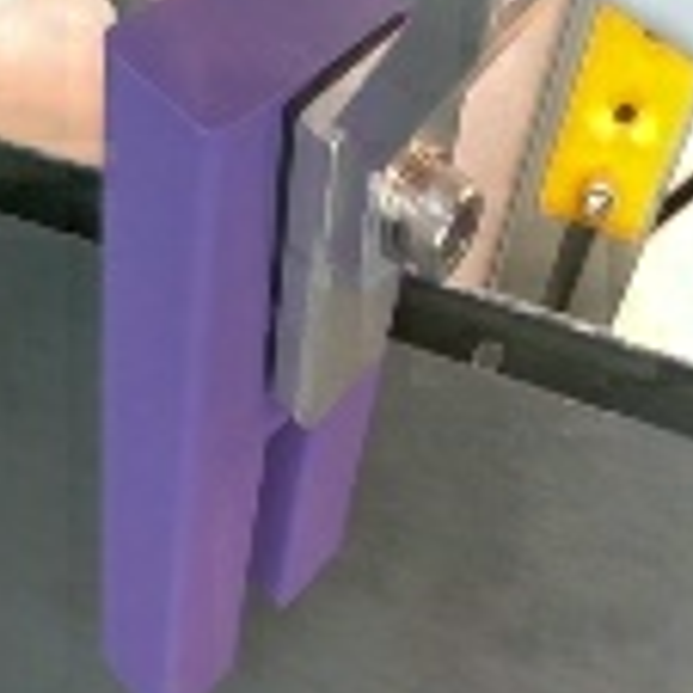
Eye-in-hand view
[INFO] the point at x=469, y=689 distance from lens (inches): 10.6
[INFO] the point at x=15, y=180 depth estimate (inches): 11.3
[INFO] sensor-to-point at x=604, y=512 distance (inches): 10.6
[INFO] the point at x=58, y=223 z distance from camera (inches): 11.3
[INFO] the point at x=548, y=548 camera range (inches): 10.6
